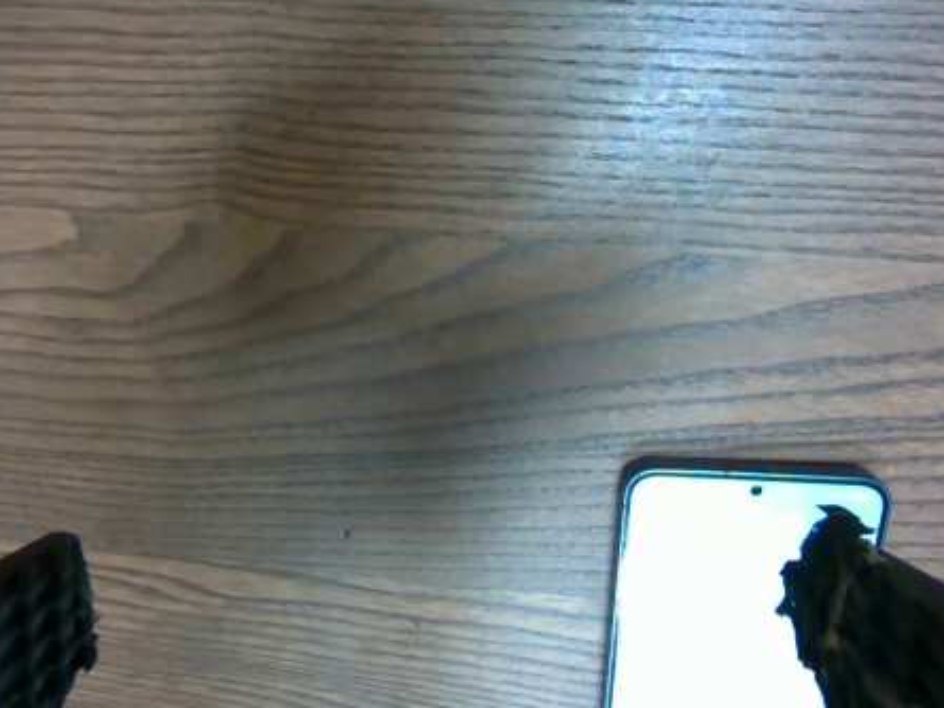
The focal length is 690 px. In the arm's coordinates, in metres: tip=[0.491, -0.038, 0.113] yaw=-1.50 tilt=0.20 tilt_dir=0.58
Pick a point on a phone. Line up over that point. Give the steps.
Phone: at (722, 516)
Spot straight below the gripper: (460, 333)
Offset right in the image: about 0.082 m
Offset up in the image: about -0.054 m
Image right, in the arm's axes = (cos(yaw), sin(yaw)) = (cos(-1.50), sin(-1.50)) = (0.071, -0.997)
Image up, in the arm's axes = (-sin(yaw), cos(yaw)) = (0.997, 0.071)
Move = offset right * image right + offset up * image up = 0.082 * (0.071, -0.997) + (-0.054) * (0.997, 0.071) = (-0.048, -0.086) m
New position = tip + move = (0.491, -0.038) + (-0.048, -0.086) = (0.443, -0.124) m
Distance to move = sqrt((-0.048)^2 + (-0.086)^2) = 0.098 m
Lined up before moving (within 0.02 m)? 0.098 >= 0.02, so no
